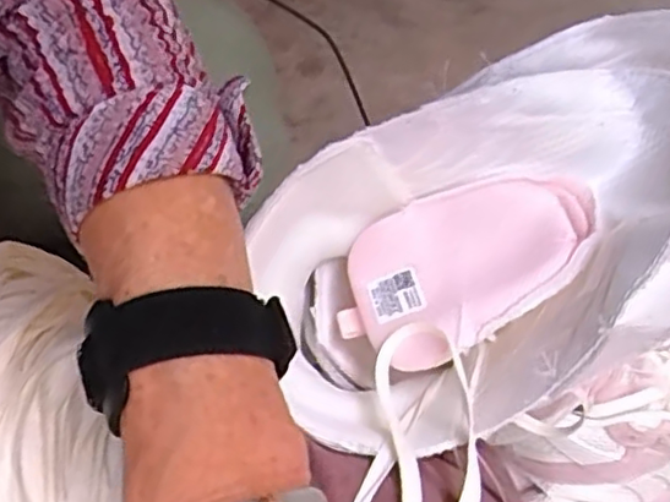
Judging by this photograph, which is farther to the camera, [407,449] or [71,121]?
[407,449]

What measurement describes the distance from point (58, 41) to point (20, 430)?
0.474 ft

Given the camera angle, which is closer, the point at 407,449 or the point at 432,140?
the point at 407,449

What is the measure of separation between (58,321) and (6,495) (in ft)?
0.283

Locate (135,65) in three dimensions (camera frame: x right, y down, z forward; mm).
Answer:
(-66, -61, 249)

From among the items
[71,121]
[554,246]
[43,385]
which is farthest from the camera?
[554,246]

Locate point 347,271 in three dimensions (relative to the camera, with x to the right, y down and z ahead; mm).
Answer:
(7, 10, 394)

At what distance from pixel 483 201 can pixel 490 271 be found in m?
0.038

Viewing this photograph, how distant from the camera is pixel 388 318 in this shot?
1.220ft

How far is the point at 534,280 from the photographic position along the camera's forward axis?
346 mm

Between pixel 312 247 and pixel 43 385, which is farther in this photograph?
pixel 312 247

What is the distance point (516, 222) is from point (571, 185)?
0.106 feet

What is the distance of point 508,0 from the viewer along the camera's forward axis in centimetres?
111.7

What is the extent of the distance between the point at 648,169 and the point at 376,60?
855 millimetres

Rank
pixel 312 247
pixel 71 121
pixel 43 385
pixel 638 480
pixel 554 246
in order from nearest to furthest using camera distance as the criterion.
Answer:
pixel 71 121
pixel 43 385
pixel 554 246
pixel 312 247
pixel 638 480

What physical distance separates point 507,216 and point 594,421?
0.192 metres

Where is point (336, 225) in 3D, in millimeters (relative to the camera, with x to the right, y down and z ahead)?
(1, -13, 398)

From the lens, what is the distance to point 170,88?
0.250 m

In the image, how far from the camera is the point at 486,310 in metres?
0.349

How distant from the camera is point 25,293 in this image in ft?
1.139

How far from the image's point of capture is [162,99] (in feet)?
0.811

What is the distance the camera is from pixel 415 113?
0.355 meters

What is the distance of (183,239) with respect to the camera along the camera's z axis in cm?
23.7
